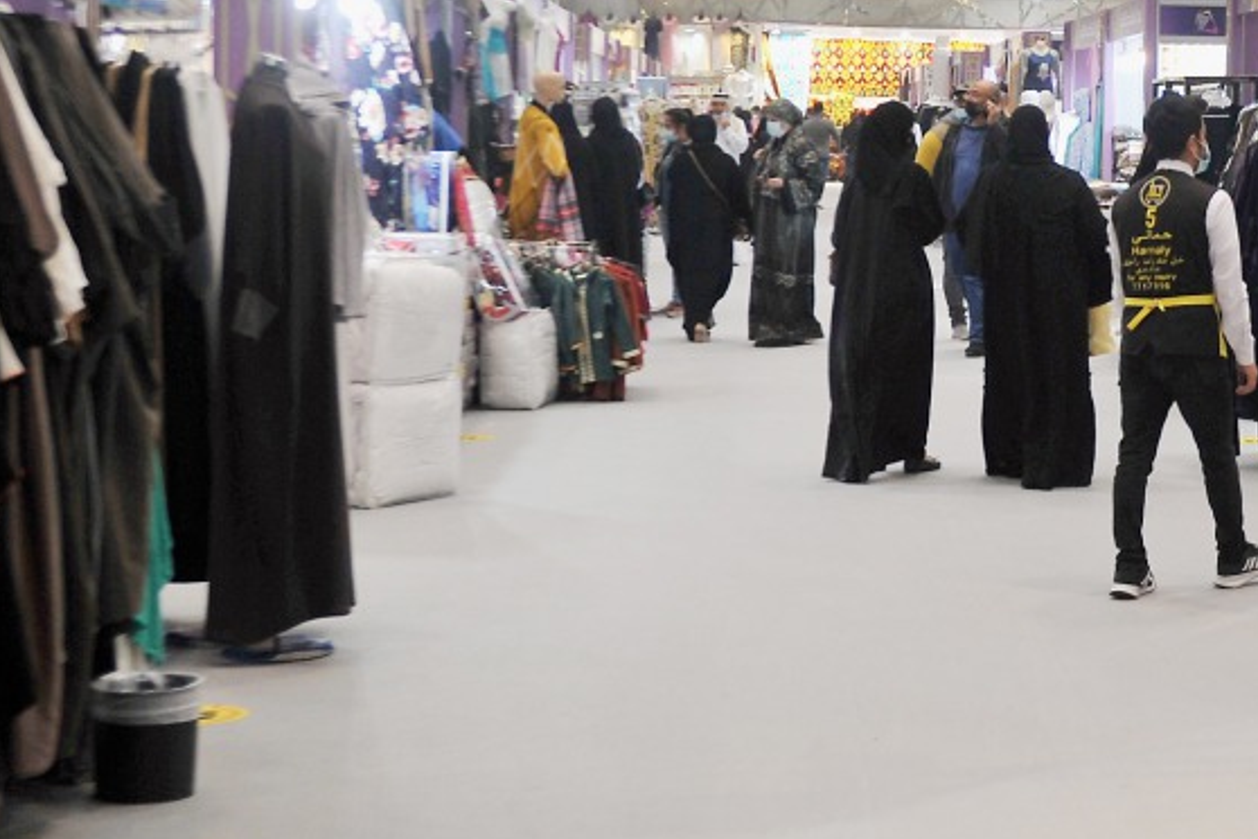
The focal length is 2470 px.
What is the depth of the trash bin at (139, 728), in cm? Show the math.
Endpoints: (145, 669), (145, 805)
True size ≈ 26.7 cm
Apparent size = 805 − 669 = 136 px
Depth = focal length × true size ÷ apparent size = 2470 × 26.7 ÷ 136 = 484.9 cm
